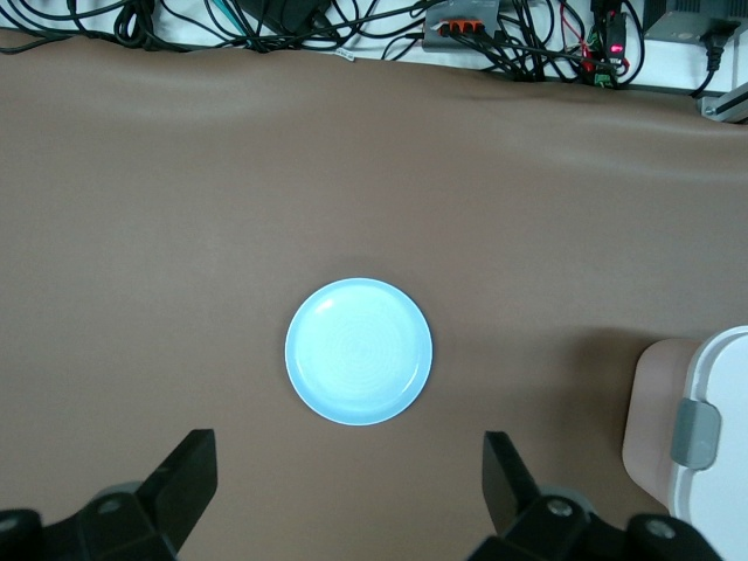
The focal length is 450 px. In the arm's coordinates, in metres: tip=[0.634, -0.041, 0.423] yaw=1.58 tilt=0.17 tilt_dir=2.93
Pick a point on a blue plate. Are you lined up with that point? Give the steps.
Blue plate: at (359, 352)
Where the gripper would land: (358, 359)
Offset right in the image ≈ 0.001 m
Offset up in the image ≈ 0.009 m
Image right, in the arm's axes = (cos(yaw), sin(yaw)) = (cos(1.58), sin(1.58)) = (-0.009, 1.000)
Image up, in the arm's axes = (-sin(yaw), cos(yaw)) = (-1.000, -0.009)
Move = offset right · image right + offset up · image up = 0.001 · (-0.009, 1.000) + 0.009 · (-1.000, -0.009) = (-0.009, 0.001) m
Target = tip + move = (0.634, -0.041) + (-0.009, 0.001) = (0.625, -0.040) m
Distance to move = √((-0.009)² + 0.001²) = 0.009 m
Lined up (within 0.02 m)? 0.009 < 0.02, so yes
